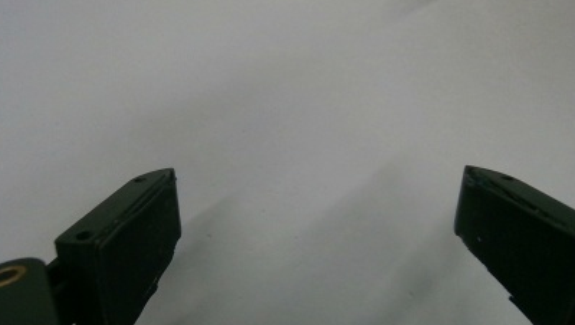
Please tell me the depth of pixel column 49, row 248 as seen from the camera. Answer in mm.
approx. 105 millimetres
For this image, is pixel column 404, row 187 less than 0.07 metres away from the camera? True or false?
false
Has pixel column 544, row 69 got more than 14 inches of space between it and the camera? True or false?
false
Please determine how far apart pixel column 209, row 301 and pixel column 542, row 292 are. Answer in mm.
approx. 88 millimetres
